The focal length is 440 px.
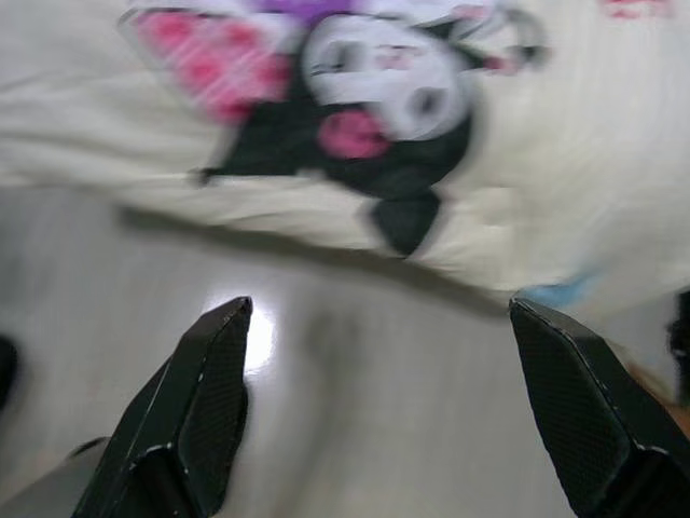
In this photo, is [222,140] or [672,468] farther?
[222,140]

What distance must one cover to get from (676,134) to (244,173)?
1.100 ft

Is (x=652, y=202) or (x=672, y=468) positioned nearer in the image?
(x=672, y=468)

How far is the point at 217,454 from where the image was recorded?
8.3cm

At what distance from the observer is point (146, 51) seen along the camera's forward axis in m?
0.307

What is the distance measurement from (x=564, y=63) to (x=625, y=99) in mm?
56

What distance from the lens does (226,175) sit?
36.4 cm

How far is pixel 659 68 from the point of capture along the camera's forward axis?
324mm

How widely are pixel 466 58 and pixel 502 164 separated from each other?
0.083m

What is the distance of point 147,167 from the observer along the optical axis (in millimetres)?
368

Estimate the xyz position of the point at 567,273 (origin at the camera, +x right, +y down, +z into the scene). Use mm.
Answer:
(199, 17, 387)

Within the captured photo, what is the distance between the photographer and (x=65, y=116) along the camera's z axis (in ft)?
1.125

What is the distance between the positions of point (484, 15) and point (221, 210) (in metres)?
0.260

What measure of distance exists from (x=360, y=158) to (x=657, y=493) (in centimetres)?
29.3

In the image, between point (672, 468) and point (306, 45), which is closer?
point (672, 468)

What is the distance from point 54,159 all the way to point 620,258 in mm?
492

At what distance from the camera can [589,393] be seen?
0.077 meters

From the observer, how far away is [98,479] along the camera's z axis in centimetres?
6.2

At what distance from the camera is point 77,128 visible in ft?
1.146

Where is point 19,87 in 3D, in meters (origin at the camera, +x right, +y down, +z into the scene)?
(-0.250, -0.128, 0.335)

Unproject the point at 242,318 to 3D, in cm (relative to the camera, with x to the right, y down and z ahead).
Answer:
(-2.4, 1.5, 10.4)
